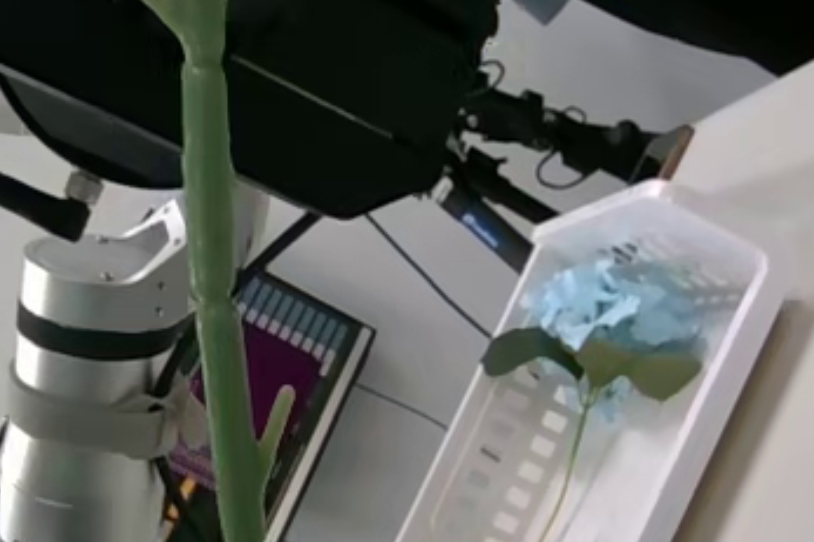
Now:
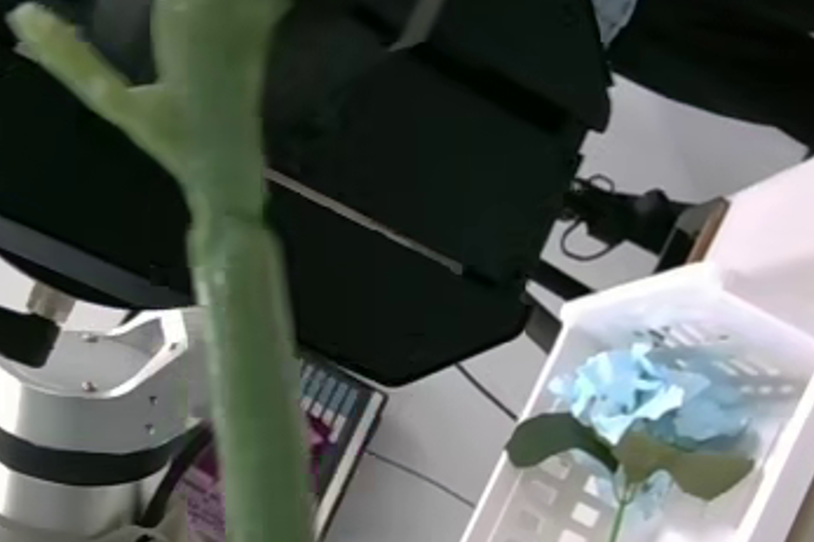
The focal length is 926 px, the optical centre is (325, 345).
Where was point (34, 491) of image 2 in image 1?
[61, 366]
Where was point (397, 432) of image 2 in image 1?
[384, 366]
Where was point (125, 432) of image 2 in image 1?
[138, 315]
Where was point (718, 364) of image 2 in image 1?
[675, 278]
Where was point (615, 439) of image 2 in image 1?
[578, 346]
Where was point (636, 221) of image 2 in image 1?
[608, 151]
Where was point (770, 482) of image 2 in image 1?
[711, 376]
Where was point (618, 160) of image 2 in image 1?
[593, 92]
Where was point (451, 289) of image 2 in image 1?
[384, 151]
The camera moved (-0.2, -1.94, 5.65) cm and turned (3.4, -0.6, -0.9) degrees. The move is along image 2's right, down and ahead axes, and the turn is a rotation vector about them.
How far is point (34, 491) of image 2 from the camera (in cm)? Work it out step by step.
Match in image 1: (61, 366)
Lens distortion: small
Corrected for the turn = (61, 366) rotated by (-3.4, 0.6, 0.9) degrees = (70, 417)
Shift in y = 417 - 491 = -74 px
Pixels from centre = 417 - 345 = 72 px
Depth = (focal length * move down - pixels from centre * move ahead) / shift = (926 * (-1.94) - 72 * 5.65) / (-74) = (-1796.44 - 406.8) / (-74) = -2203.24 / (-74) = 29.8 cm
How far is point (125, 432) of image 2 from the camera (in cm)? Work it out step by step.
Match in image 1: (138, 315)
Lens distortion: small
Corrected for the turn = (138, 315) rotated by (-3.4, 0.6, 0.9) degrees = (148, 367)
Shift in y = 367 - 432 = -65 px
Pixels from centre = 367 - 345 = 22 px
Depth = (focal length * move down - pixels from centre * move ahead) / shift = (926 * (-1.94) - 22 * 5.65) / (-65) = (-1796.44 - 124.3) / (-65) = -1920.74 / (-65) = 29.5 cm
